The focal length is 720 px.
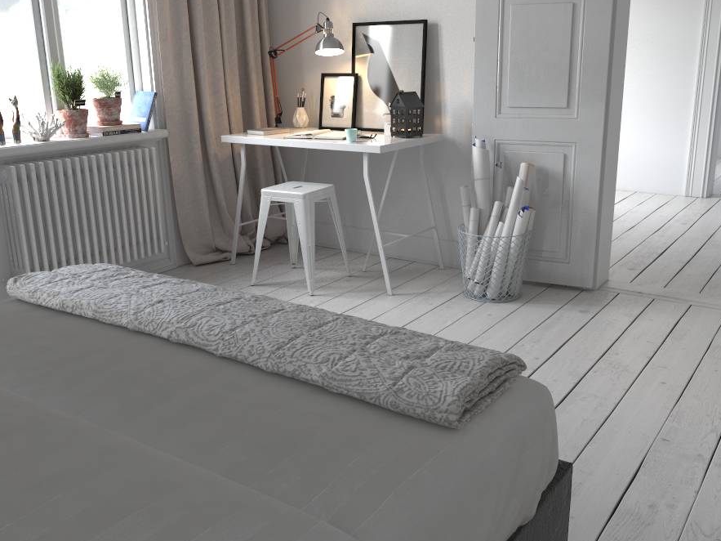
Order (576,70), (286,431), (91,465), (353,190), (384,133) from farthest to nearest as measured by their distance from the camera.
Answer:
1. (353,190)
2. (384,133)
3. (576,70)
4. (286,431)
5. (91,465)

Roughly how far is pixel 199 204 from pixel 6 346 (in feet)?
8.75

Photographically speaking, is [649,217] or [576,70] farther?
[649,217]

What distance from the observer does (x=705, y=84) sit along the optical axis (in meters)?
5.96

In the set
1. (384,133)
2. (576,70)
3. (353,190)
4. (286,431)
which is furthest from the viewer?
(353,190)

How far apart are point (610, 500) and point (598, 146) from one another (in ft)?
6.70

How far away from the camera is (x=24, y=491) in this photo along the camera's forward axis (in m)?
1.04

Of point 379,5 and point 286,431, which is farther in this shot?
point 379,5

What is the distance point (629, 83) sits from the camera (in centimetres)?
631

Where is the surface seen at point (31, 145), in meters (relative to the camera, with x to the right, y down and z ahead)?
(-1.55, -0.59, 3.44)

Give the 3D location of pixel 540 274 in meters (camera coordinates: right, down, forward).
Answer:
(0.96, 0.02, 3.85)

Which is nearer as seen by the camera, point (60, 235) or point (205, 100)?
point (60, 235)

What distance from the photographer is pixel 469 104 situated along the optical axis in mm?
3954

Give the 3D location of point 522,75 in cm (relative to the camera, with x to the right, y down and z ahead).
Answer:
(81, -98, 362)

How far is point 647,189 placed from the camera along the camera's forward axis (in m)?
6.44

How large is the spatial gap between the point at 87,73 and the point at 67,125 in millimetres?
383

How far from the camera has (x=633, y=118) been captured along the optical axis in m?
6.36

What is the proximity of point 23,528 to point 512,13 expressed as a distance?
10.8 feet

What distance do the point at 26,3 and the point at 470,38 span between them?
88.0 inches

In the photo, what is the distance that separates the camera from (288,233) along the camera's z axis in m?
4.19

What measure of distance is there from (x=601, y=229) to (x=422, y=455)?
109 inches

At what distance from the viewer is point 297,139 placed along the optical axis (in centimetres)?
389

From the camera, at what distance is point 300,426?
4.34 feet
